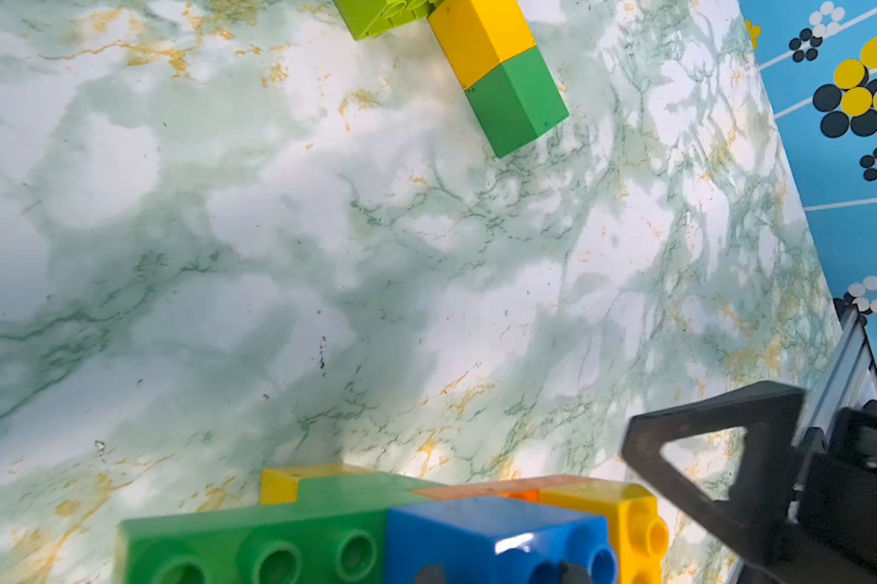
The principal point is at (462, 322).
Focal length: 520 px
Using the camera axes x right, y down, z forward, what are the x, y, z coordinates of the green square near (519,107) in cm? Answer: (1.6, -9.1, 26.1)
